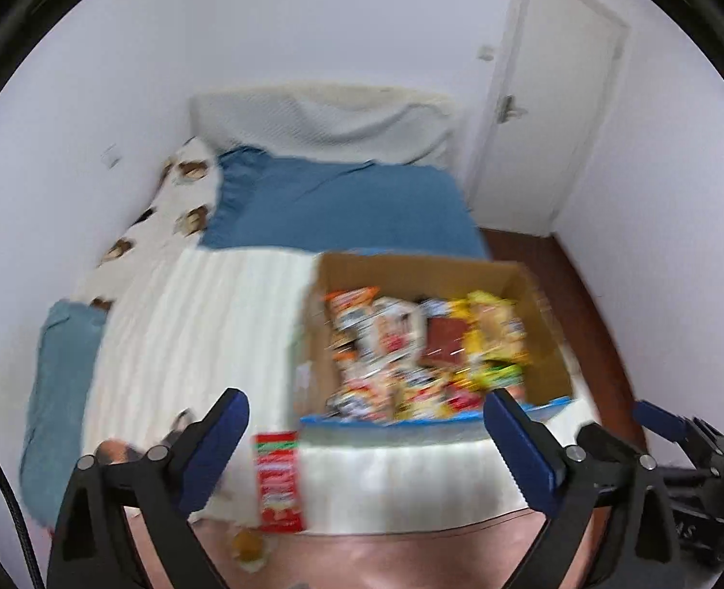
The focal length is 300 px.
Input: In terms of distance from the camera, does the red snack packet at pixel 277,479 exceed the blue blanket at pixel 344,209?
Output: No
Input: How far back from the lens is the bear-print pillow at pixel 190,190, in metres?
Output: 1.077 m
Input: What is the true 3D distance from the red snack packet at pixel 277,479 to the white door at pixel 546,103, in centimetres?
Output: 205.2 cm
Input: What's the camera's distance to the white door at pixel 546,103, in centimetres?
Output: 127.6 cm
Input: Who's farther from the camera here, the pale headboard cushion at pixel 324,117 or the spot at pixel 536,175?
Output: The spot at pixel 536,175
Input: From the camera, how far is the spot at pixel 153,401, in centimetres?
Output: 33.1 cm
